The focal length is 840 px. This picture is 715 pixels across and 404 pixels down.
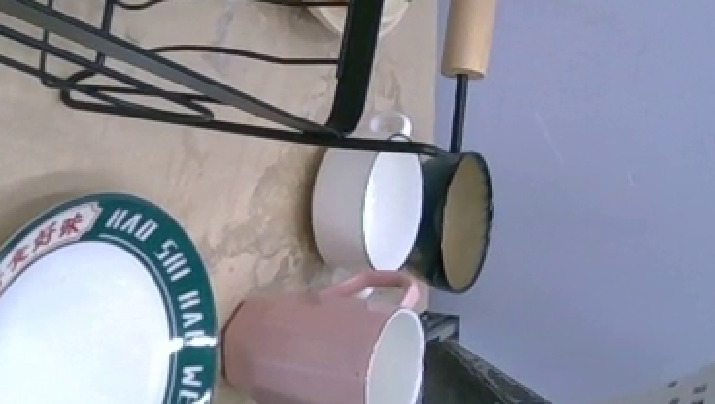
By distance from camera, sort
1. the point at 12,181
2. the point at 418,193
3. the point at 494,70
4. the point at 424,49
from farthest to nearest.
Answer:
the point at 494,70 → the point at 424,49 → the point at 418,193 → the point at 12,181

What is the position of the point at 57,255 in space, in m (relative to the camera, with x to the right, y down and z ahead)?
(-0.147, 0.026, 0.393)

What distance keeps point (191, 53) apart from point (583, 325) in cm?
52.6

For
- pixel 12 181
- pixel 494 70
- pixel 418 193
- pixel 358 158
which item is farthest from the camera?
pixel 494 70

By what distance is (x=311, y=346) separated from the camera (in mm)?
506

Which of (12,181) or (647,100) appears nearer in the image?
(12,181)

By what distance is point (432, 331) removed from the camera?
88.9 centimetres

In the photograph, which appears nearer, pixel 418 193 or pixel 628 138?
pixel 418 193

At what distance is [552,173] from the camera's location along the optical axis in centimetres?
85.0

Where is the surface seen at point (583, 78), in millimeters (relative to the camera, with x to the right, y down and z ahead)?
(209, -116, 828)

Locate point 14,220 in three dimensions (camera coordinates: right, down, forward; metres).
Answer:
(-0.163, 0.009, 0.379)

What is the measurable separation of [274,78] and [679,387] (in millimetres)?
308

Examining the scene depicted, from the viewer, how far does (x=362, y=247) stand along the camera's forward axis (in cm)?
59.7

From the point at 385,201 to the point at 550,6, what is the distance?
0.314 meters

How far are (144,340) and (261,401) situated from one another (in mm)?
106

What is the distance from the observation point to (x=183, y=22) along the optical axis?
18.86 inches

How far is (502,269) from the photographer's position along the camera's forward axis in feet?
2.902

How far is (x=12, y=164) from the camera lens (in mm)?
377

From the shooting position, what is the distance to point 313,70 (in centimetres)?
61.8

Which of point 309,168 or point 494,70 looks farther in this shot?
point 494,70

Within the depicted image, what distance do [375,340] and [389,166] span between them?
0.178 metres

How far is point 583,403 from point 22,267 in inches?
25.27

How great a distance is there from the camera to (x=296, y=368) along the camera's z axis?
1.665 ft
